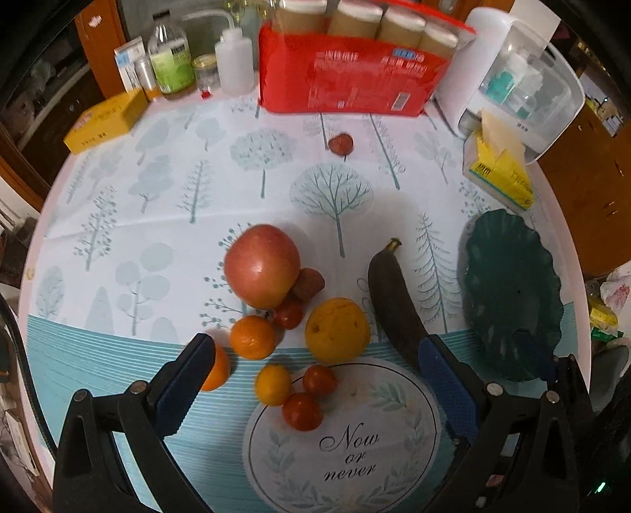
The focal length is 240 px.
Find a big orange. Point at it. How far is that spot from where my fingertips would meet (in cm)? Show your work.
Where the fingertips would meet: at (313, 331), depth ≈ 13.1 cm
Big orange: at (337, 330), depth ≈ 17.8 cm
Forward = object depth − fingertip depth = 17.8 − 13.1 = 4.7 cm
Right of the fingertips ≈ 1.8 cm
Down from the fingertips ≈ 1.3 cm
Distance = √(forward² + right² + down²) = √(4.7² + 1.8² + 1.3²) = 5.2 cm
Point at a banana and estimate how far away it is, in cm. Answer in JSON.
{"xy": [394, 300], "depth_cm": 21.0}
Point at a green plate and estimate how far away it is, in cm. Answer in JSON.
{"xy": [512, 292], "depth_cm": 24.9}
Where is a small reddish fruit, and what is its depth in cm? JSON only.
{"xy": [310, 282], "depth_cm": 20.7}
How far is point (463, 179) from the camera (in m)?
0.314
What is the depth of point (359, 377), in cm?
21.1
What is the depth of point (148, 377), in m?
0.186
